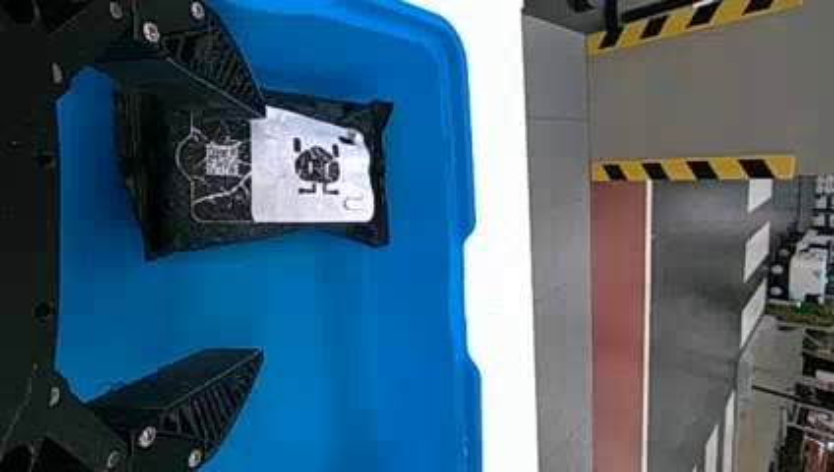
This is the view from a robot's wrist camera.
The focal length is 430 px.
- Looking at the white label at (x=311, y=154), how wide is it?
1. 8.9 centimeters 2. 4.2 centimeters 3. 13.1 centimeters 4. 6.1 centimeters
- 4
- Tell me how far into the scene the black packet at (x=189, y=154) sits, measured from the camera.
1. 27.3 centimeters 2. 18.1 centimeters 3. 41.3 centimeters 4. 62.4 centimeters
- 2
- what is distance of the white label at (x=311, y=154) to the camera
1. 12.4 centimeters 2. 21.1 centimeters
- 2
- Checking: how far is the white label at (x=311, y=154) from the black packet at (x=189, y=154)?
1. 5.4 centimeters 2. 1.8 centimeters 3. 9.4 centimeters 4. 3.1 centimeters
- 1
